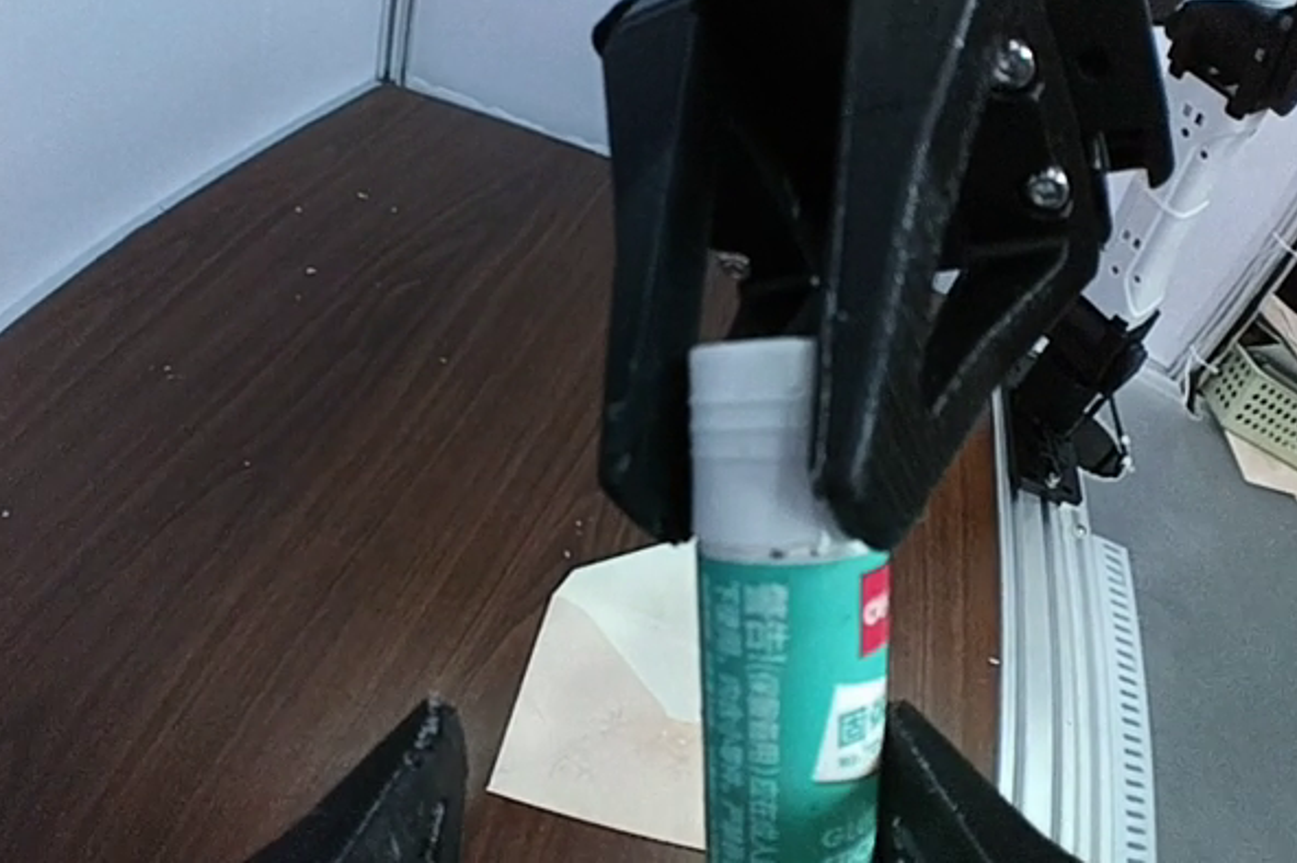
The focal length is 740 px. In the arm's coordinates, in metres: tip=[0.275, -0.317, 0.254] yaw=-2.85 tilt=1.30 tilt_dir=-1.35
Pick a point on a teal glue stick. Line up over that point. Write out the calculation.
Teal glue stick: at (794, 594)
Spot straight below the gripper: (667, 742)
Gap right in the image: about 0.004 m
Gap up in the image: about 0.004 m
Image right, in the arm's axes = (cos(yaw), sin(yaw)) = (cos(-2.85), sin(-2.85)) = (-0.958, -0.287)
Image up, in the arm's axes = (-sin(yaw), cos(yaw)) = (0.287, -0.958)
Move = gap right * image right + gap up * image up = 0.004 * (-0.958, -0.287) + 0.004 * (0.287, -0.958) = (-0.003, -0.005) m
New position = tip + move = (0.275, -0.317) + (-0.003, -0.005) = (0.272, -0.322) m
Distance to move = sqrt((-0.003)^2 + (-0.005)^2) = 0.006 m
Lined up to begin with (within 0.02 m)? 0.006 < 0.02, so yes
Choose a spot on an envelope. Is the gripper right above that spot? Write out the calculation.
Envelope: at (603, 741)
Spot straight below the gripper: (667, 742)
Gap right in the image: about 0.025 m (measured in the arm's xy plane; from this camera angle, the point appears left of the landing spot)
Gap up in the image: about 0.088 m
Image right, in the arm's axes = (cos(yaw), sin(yaw)) = (cos(-2.85), sin(-2.85)) = (-0.958, -0.287)
Image up, in the arm's axes = (-sin(yaw), cos(yaw)) = (0.287, -0.958)
Move = gap right * image right + gap up * image up = 0.025 * (-0.958, -0.287) + 0.088 * (0.287, -0.958) = (0.001, -0.091) m
New position = tip + move = (0.275, -0.317) + (0.001, -0.091) = (0.276, -0.408) m
Distance to move = sqrt(0.001^2 + (-0.091)^2) = 0.091 m
Lined up (within 0.02 m)? 0.091 >= 0.02, so no
